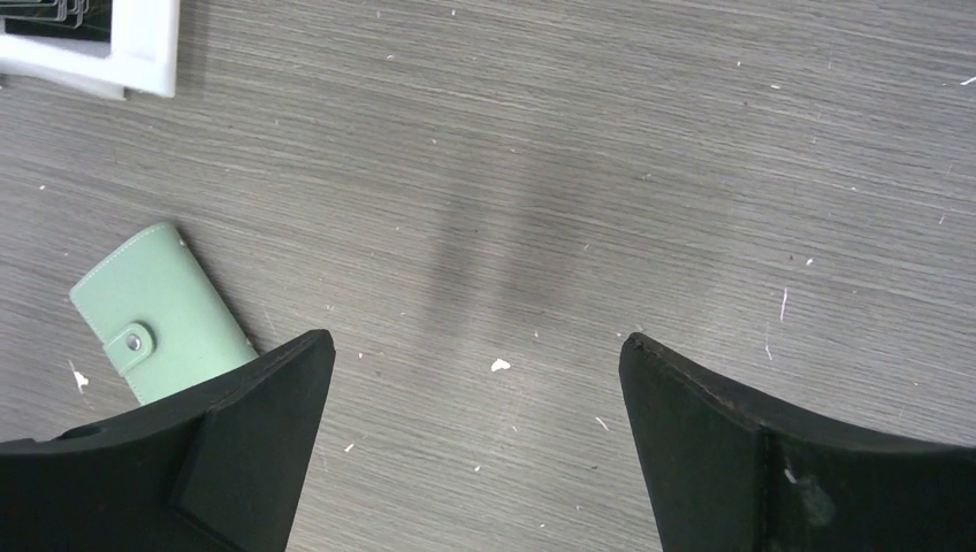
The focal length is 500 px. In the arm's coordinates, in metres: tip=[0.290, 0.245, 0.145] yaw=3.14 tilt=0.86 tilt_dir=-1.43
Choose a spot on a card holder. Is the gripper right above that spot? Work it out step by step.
Card holder: at (147, 301)
Going straight down, the gripper lands at: (514, 308)
Error right in the image ≈ -0.213 m
Error up in the image ≈ 0.004 m
Image right, in the arm's axes = (cos(yaw), sin(yaw)) = (cos(3.14), sin(3.14)) = (-1.000, 0.002)
Image up, in the arm's axes = (-sin(yaw), cos(yaw)) = (-0.002, -1.000)
Move = error right × image right + error up × image up = -0.213 × (-1.000, 0.002) + 0.004 × (-0.002, -1.000) = (0.213, -0.004) m
Goal = tip + move = (0.290, 0.245) + (0.213, -0.004) = (0.503, 0.241) m
Length of the move = √(0.213² + (-0.004)²) = 0.213 m
Lined up (within 0.02 m)? 0.213 ≥ 0.02, so no
